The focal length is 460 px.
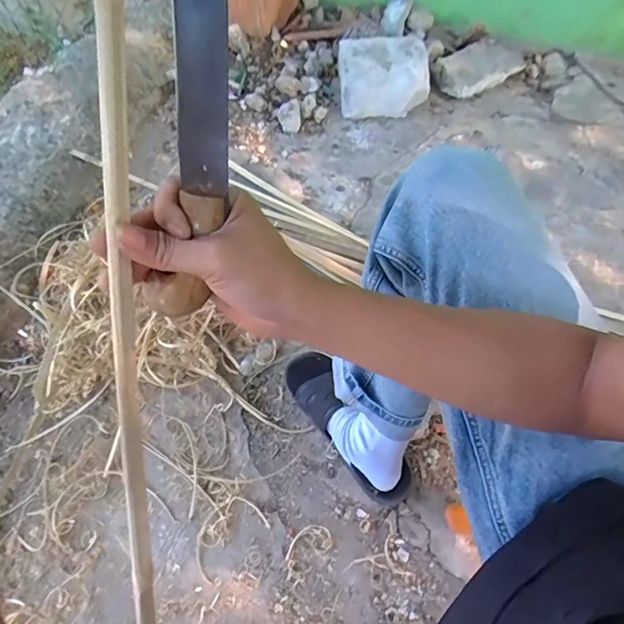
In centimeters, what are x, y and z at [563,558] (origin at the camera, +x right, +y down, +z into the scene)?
(16.3, 15.9, 30.1)

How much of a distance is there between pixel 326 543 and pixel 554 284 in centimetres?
51.9

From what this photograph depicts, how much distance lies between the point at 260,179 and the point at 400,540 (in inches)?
31.82

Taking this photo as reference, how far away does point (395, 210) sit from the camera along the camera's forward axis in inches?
17.07

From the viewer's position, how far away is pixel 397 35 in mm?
1327

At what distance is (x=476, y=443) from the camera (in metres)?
0.433

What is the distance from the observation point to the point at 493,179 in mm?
423

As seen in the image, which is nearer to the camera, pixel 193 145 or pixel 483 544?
pixel 193 145

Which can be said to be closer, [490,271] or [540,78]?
[490,271]

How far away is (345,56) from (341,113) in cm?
14.4

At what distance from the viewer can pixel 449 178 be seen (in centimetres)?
41.3

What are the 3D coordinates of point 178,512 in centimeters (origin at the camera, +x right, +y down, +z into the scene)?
(-21.2, 31.8, 73.7)

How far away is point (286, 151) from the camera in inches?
46.02

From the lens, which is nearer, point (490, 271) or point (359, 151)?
point (490, 271)

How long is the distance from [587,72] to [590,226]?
0.586 m

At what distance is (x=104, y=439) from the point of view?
2.565 ft

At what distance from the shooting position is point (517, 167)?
109.0cm

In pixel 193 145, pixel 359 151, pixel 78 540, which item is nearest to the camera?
pixel 193 145

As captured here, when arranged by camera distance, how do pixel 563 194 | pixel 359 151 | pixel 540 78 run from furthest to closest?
pixel 540 78 → pixel 359 151 → pixel 563 194

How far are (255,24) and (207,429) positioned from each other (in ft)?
3.831

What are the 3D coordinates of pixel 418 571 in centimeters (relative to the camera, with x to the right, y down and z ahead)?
(15.8, 38.4, 68.7)

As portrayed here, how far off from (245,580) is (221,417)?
0.820ft

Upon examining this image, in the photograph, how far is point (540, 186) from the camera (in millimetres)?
1070
